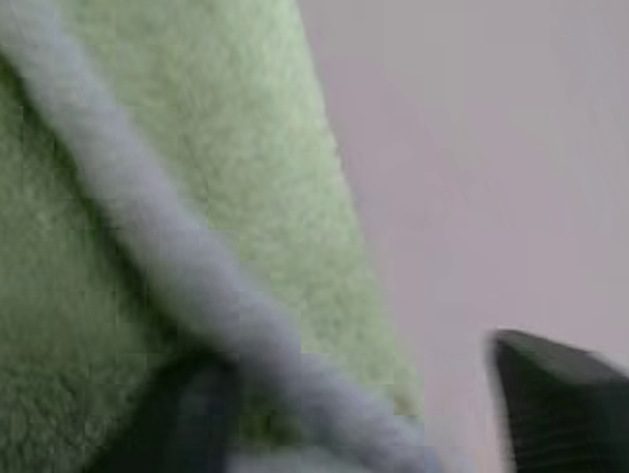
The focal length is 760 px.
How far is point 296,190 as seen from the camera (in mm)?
128

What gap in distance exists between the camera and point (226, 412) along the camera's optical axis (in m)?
0.089

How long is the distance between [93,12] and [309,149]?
43mm

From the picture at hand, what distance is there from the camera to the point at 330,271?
12.9 centimetres

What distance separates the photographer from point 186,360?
9.4cm

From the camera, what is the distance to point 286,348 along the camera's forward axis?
10.3 cm

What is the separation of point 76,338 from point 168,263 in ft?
0.049

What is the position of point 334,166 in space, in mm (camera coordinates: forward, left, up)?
(142, -4, 12)

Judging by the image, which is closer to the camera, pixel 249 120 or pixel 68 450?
pixel 68 450

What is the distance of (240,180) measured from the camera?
0.118 meters

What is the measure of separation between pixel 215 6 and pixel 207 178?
3.1 cm

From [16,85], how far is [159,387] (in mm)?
42

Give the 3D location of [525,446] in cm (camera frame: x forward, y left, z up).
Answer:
(9.0, -2.5, -2.5)

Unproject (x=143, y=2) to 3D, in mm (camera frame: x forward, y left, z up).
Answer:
(115, 25, 34)

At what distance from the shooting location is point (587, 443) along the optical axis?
7.3cm

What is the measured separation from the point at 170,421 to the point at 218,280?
2.7 centimetres

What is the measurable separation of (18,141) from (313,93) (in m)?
0.062

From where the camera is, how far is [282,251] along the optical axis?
12.0cm

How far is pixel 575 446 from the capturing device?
76 mm
